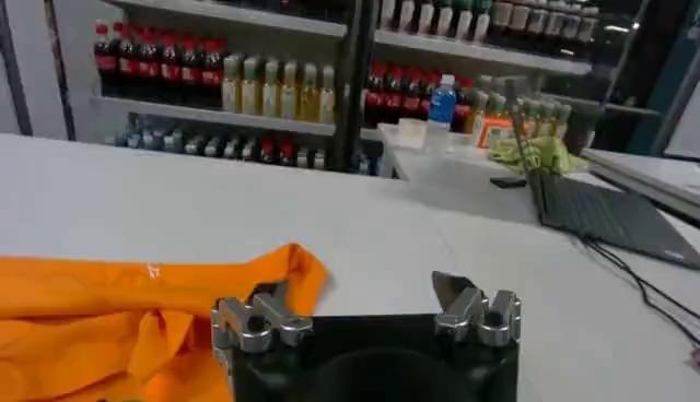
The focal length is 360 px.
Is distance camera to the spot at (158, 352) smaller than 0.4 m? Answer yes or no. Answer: yes
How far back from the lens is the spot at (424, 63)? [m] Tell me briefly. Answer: The spot at (424, 63) sits 1.57 m from the camera.
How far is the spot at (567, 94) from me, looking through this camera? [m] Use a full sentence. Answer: Looking through the camera, the spot at (567, 94) is about 1.54 m away.
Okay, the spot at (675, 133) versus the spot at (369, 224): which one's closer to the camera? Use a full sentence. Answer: From the camera's viewpoint, the closer of the spot at (675, 133) and the spot at (369, 224) is the spot at (369, 224).
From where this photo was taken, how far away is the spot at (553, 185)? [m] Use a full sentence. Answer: In this image, the depth of the spot at (553, 185) is roughly 0.81 m.
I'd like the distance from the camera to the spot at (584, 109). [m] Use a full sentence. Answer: Relative to the camera, the spot at (584, 109) sits at a depth of 1.46 m.
